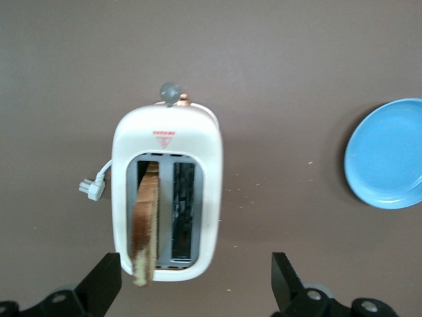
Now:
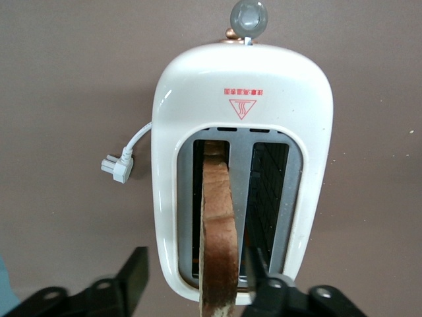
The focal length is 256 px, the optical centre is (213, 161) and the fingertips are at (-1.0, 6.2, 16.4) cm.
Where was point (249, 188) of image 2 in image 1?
[174, 194]
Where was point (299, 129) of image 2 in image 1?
[198, 154]
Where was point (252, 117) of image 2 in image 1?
[170, 147]
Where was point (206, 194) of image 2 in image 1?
[140, 190]
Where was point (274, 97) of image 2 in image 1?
[182, 136]
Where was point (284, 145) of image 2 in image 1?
[192, 165]
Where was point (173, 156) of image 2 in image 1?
[124, 169]
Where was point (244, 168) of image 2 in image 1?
[168, 178]
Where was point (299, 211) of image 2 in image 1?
[204, 206]
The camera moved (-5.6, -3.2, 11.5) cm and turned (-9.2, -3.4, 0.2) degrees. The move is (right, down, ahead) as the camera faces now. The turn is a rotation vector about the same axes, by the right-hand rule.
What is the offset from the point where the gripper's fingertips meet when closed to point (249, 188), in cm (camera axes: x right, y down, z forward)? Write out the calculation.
Match in image 1: (174, 194)
Lens distortion: small
Without the rotation = (174, 194) rotated by (9.2, 3.4, -0.2) degrees = (190, 153)
Shift in x = 190 - 249 = -59 px
Pixels from centre = 190 - 213 = -23 px
Depth = (focal length * move right - pixels from centre * move ahead) / shift = (256 * (-5.6) - (-23) * 11.5) / (-59) = (-1433.6 - (-264.5)) / (-59) = -1169.1 / (-59) = 19.8 cm
Right of the camera = (x - centre x) * depth / focal length = (249 - 213) * 19.8 / 256 = 2.8 cm
Down from the camera = (y - centre y) * depth / focal length = (188 - 161) * 19.8 / 256 = 2.1 cm
Offset = (right, down, depth) - fingertips = (2.8, 2.1, 19.8) - (-1.0, 6.2, 16.4) = (3.8, -4.1, 3.4) cm
Between the fingers? no
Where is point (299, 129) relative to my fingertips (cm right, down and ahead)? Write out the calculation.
Match in image 1: (198, 154)
Lens distortion: small
Without the rotation = (198, 154) rotated by (9.2, 3.4, -0.2) degrees = (213, 112)
Shift in x = 213 - 299 = -86 px
Pixels from centre = 213 - 213 = 0 px
Depth = (focal length * move right - pixels from centre * move ahead) / shift = (256 * (-5.6) - 0 * 11.5) / (-86) = (-1433.6 - 0) / (-86) = -1433.6 / (-86) = 16.7 cm
Right of the camera = (x - centre x) * depth / focal length = (299 - 213) * 16.7 / 256 = 5.6 cm
Down from the camera = (y - centre y) * depth / focal length = (129 - 161) * 16.7 / 256 = -2.1 cm
Offset = (right, down, depth) - fingertips = (5.6, -2.1, 16.7) - (-1.0, 6.2, 16.4) = (6.6, -8.3, 0.3) cm
Between the fingers? no
